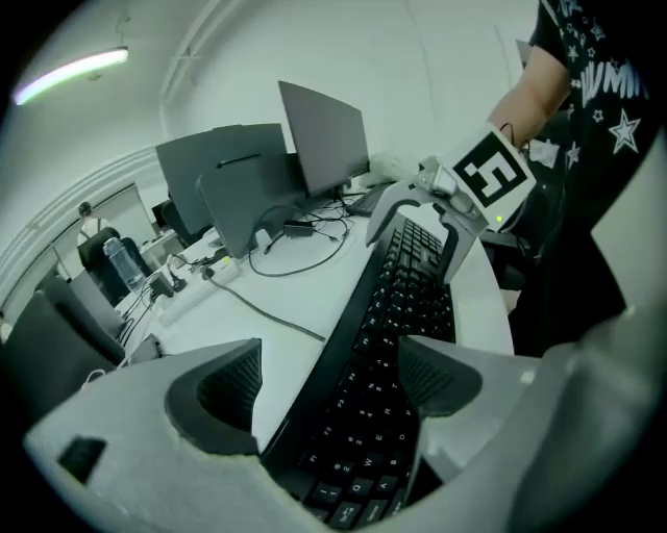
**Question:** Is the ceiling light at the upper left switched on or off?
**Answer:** The ceiling light is switched on.

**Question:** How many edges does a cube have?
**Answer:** Twelve edges

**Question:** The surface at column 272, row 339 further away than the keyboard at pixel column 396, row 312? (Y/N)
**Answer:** Y.

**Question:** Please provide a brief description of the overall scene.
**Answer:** The photo shows an office-like room with a white desk that holds monitors, cables and a black keyboard. A gripper bearing a black-and-white square marker reaches over the desk beside a person in a dark shirt printed with stars. Chairs and another person are visible in the background on the left.

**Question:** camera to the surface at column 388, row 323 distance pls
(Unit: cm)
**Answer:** 13.9

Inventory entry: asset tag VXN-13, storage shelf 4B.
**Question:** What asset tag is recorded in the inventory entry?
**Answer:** VXN-13

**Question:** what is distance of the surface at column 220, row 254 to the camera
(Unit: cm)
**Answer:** 42.8

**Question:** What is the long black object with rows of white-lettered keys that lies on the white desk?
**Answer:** A computer keyboard

